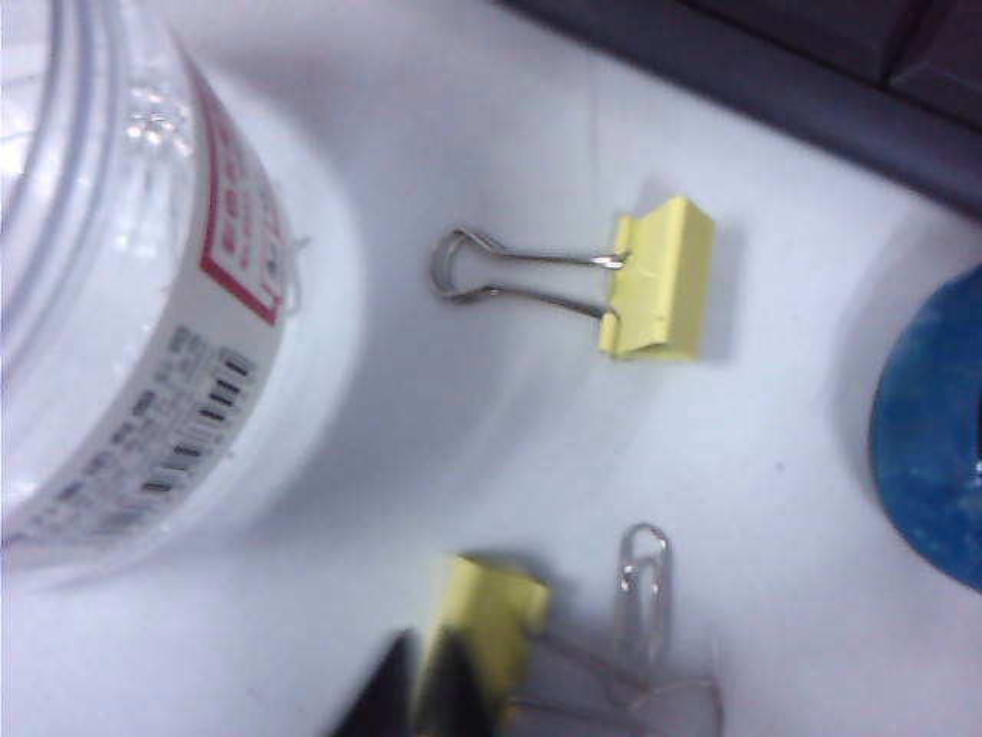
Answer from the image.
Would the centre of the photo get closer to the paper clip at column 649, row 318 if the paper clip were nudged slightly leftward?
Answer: yes
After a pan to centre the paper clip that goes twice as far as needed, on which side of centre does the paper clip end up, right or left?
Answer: left
